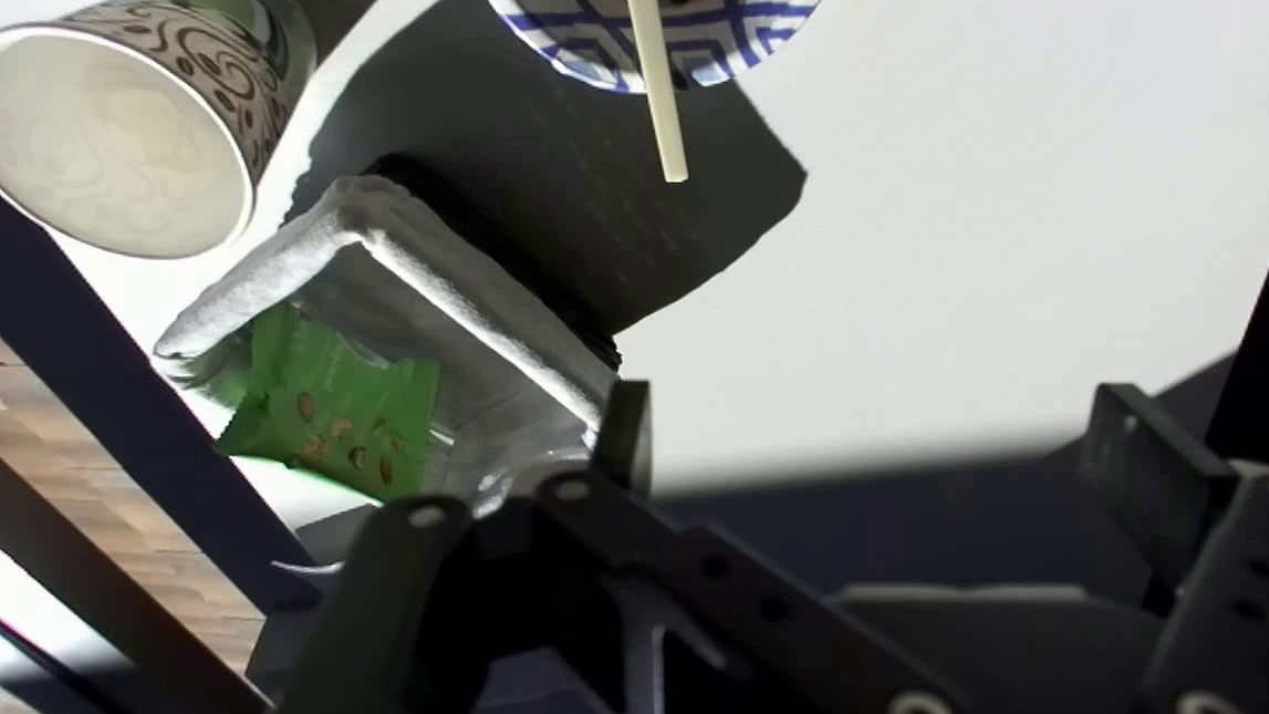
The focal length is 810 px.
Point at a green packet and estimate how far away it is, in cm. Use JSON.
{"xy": [332, 416], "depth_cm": 40.1}
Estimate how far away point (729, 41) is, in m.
0.33
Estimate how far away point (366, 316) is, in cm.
42.0
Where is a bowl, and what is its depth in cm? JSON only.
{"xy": [725, 29], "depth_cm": 33.5}
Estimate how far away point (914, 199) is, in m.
0.42
